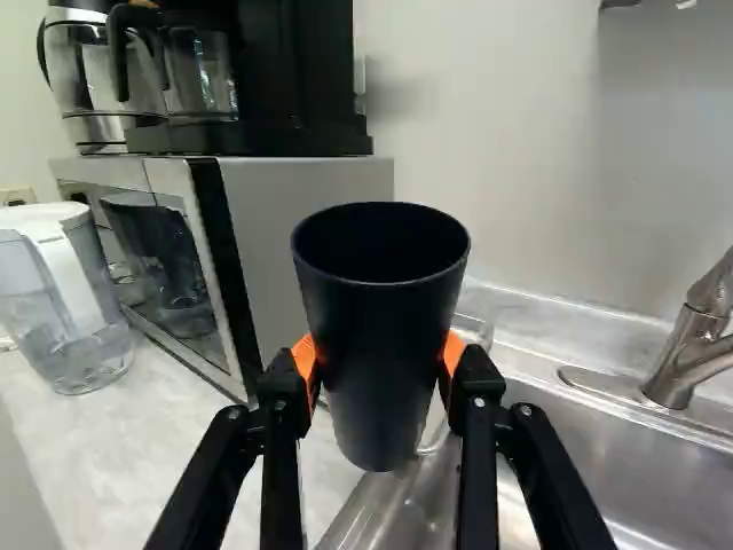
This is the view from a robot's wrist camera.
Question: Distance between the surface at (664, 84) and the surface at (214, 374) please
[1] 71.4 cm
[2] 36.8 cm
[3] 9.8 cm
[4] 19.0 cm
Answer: 1

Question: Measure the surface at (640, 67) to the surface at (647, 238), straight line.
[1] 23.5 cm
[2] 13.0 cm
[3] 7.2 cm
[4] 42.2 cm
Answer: 1

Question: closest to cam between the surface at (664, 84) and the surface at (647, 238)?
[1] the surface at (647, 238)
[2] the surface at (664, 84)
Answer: 2

